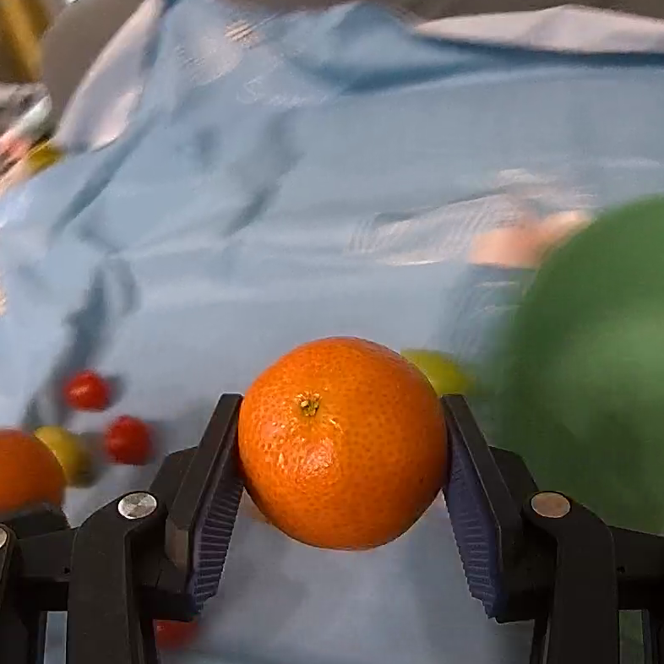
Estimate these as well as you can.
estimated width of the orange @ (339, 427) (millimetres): 41
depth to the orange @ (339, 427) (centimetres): 9.2
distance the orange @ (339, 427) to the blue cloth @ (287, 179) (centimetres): 35.3
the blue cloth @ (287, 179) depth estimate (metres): 0.426
